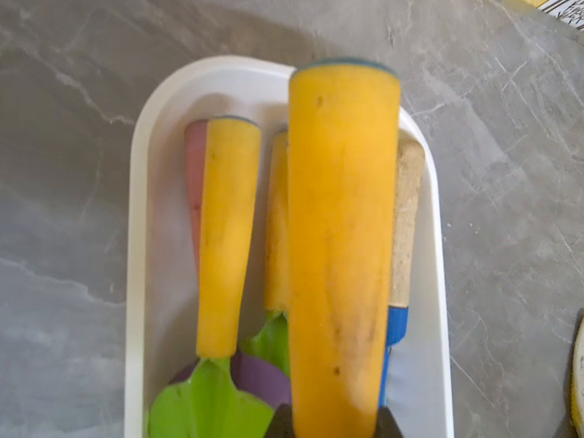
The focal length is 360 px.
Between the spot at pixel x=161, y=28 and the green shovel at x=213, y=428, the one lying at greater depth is the spot at pixel x=161, y=28.
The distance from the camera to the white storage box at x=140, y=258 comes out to 13.8 cm.
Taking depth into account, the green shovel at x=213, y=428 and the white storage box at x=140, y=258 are 7.7 cm apart.
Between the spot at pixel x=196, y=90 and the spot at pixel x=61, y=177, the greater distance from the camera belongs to the spot at pixel x=61, y=177.
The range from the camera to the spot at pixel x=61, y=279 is 18.5 cm.
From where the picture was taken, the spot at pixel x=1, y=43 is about 18.7 cm away.
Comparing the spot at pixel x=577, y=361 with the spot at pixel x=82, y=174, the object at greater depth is the spot at pixel x=577, y=361.
